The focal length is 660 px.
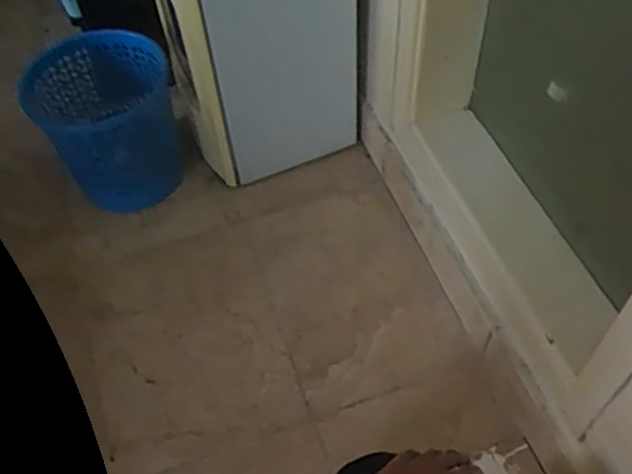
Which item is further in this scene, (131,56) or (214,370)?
(131,56)

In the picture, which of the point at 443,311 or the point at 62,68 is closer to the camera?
the point at 443,311

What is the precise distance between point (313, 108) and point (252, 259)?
32.6 centimetres

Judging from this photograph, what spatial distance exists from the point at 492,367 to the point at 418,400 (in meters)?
0.125

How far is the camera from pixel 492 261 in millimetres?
1008

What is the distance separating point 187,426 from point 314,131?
0.621 metres

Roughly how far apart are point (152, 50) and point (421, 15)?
1.599 feet

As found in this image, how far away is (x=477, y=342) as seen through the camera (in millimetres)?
1020

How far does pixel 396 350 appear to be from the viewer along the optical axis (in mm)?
1063

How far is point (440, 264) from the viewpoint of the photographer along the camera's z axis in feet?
3.575

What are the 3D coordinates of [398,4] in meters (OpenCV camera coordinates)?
(0.134, -0.376, 1.066)

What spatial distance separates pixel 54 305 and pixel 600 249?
89.3cm

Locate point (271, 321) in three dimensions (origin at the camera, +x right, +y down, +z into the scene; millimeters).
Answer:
(-76, 143, 1107)

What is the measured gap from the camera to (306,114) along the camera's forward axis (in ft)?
4.245

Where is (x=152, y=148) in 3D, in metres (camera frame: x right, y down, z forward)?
(-0.305, -0.164, 1.226)

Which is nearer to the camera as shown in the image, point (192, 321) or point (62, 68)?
point (192, 321)

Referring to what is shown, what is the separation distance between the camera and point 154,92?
1297mm

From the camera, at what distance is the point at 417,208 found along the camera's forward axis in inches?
45.38

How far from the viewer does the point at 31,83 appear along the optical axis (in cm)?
126.1

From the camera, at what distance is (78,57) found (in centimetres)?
120.5

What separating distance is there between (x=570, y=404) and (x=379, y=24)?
0.686 metres
